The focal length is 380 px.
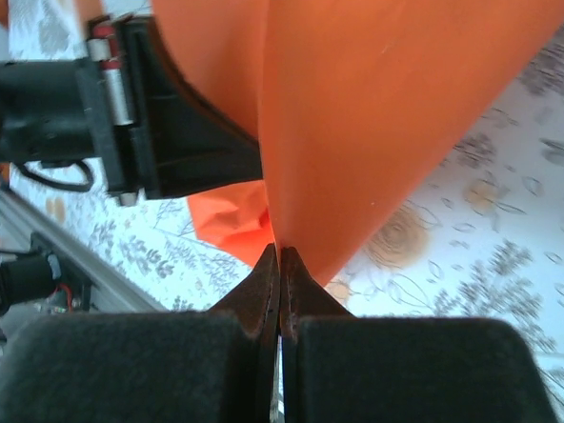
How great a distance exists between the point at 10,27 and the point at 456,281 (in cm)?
75.8

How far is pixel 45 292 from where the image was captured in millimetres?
517

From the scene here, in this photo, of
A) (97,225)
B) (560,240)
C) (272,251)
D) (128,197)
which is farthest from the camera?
(97,225)

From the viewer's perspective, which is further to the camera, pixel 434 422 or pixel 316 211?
pixel 316 211

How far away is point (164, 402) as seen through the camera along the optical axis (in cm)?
3.0

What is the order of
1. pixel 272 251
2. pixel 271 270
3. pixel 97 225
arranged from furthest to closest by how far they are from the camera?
pixel 97 225
pixel 272 251
pixel 271 270

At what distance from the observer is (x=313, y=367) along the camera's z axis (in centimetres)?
3.3

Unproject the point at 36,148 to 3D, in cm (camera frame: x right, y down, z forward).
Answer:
(-13.5, -3.5, 20.5)

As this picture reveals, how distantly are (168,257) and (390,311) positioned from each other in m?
0.23

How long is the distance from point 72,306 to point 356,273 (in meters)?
0.43

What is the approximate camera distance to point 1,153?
202 mm

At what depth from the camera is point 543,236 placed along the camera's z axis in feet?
0.55

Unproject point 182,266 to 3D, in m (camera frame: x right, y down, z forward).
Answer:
(-0.093, 0.051, 0.353)

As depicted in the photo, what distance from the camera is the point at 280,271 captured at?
0.11 meters

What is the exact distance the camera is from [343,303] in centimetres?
24.2

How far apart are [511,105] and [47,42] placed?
0.59 meters

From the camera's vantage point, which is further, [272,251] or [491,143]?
[491,143]

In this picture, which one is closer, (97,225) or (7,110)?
(7,110)

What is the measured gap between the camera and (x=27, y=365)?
0.106ft

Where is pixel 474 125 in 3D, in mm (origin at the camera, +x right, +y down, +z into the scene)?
(96, -43, 183)

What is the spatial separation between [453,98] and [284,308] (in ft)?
0.47

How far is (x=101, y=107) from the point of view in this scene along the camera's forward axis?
7.47 inches

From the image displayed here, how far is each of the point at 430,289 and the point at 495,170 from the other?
7.1 cm
